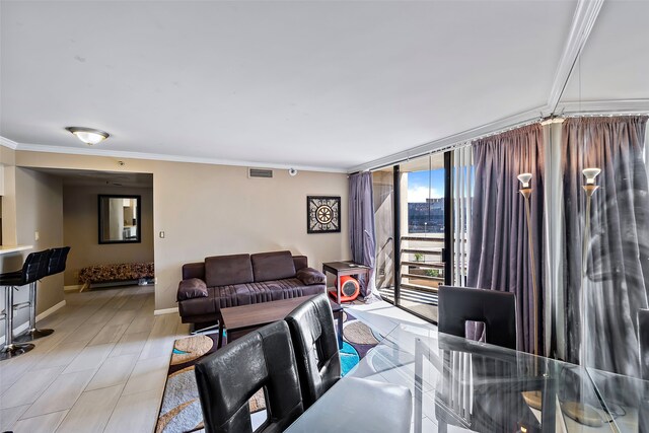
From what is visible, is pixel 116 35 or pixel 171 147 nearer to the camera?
pixel 116 35

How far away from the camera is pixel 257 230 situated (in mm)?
4785

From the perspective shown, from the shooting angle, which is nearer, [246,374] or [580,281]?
[246,374]

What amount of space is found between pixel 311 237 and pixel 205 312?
7.75 ft

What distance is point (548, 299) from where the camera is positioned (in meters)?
2.26

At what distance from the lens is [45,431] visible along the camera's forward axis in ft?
6.06

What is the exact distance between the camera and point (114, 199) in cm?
579

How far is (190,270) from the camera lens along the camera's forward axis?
13.5 feet

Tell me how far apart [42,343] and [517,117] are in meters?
5.60

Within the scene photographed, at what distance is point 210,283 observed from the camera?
4.03 meters

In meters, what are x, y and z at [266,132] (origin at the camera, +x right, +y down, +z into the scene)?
(-0.66, -0.95, 3.01)

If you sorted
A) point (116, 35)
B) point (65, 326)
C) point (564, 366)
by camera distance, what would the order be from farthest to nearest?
point (65, 326)
point (564, 366)
point (116, 35)

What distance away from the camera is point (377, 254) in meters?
4.98

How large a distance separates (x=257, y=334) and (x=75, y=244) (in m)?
6.42

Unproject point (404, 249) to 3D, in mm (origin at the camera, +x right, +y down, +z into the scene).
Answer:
(1307, 550, 4398)

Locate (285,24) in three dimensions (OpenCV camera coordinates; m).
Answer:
(-0.19, -0.94, 1.31)

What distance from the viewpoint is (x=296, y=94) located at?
208 cm

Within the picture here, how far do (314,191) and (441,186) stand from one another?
7.99 ft

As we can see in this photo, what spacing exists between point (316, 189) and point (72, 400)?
4.16 meters

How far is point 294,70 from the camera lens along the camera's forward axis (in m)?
1.73

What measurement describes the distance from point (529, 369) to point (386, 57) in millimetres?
2166

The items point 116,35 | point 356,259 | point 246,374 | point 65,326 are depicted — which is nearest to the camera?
point 246,374

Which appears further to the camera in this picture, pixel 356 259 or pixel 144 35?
pixel 356 259
